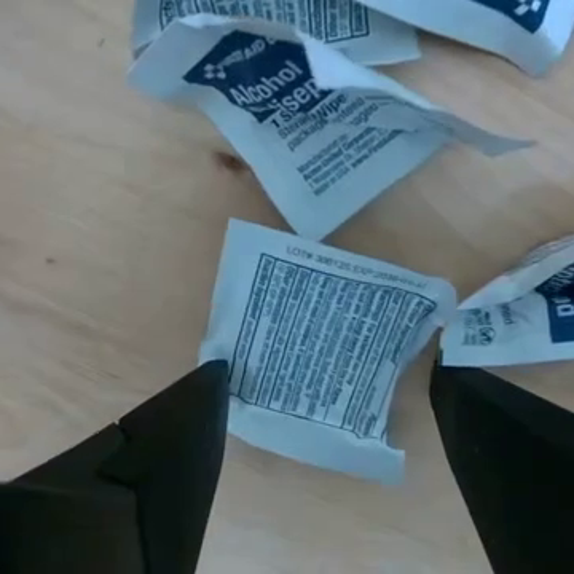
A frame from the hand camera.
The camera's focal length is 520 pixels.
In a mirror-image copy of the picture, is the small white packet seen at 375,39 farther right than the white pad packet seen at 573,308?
Yes

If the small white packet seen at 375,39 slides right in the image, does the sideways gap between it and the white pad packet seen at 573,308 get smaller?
Yes

